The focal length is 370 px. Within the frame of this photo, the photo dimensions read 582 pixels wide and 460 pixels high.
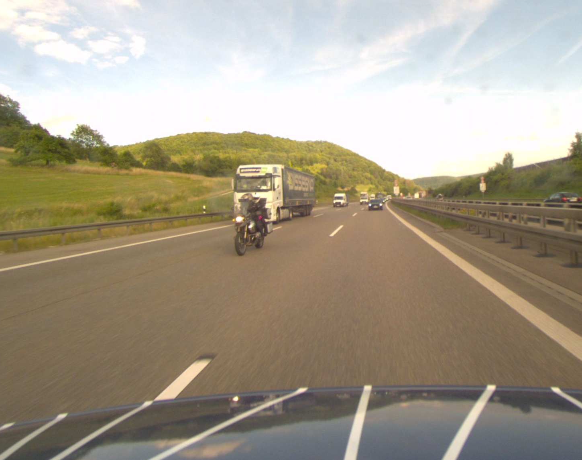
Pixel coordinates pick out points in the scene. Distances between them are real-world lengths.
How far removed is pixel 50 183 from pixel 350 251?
197ft

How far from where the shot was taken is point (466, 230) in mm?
14769

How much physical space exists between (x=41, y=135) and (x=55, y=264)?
75.7 metres

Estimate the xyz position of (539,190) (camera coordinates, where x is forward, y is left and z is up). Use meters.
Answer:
(52.21, -40.74, 6.35)

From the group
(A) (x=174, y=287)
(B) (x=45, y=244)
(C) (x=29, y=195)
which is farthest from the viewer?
(C) (x=29, y=195)

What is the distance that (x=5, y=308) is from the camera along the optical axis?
7.41m

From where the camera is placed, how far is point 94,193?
54.5 metres

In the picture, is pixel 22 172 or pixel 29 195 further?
pixel 22 172

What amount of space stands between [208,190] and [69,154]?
25081 mm

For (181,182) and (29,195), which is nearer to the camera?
(29,195)

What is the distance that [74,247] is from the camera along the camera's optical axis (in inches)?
665

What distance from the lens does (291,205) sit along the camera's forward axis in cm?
2743

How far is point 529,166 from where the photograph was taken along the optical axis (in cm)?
6374

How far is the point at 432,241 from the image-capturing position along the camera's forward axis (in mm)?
12201

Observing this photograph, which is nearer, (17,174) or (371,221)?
(371,221)

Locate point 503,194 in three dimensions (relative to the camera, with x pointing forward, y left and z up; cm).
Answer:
(6625, -4315, 690)

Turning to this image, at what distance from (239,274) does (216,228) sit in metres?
14.6

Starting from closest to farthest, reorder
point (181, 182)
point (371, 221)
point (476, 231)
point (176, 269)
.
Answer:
point (176, 269)
point (476, 231)
point (371, 221)
point (181, 182)

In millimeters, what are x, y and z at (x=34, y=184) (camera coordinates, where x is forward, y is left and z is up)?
(57439, 32972, 6396)

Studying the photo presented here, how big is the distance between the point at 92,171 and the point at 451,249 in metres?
83.5

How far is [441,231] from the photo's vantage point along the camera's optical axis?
15.2 metres

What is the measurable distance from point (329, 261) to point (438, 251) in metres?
3.27

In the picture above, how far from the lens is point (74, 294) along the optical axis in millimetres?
8071
